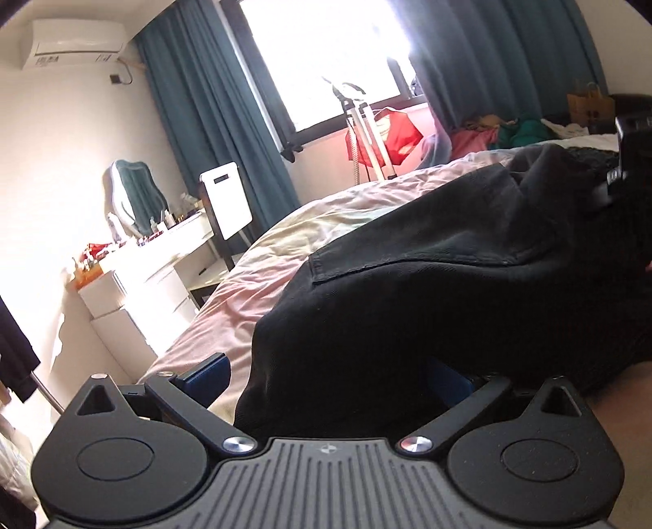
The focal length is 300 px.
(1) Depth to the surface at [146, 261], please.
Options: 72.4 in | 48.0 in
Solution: 48.0 in
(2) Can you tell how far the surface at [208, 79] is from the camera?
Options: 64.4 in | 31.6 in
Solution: 64.4 in
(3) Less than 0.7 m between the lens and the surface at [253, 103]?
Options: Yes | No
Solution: No
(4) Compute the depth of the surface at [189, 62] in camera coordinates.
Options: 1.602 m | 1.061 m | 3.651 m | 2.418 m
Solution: 1.602 m
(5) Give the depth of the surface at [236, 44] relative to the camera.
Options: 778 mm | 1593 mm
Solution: 1593 mm
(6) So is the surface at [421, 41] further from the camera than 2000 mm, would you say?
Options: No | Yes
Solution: No
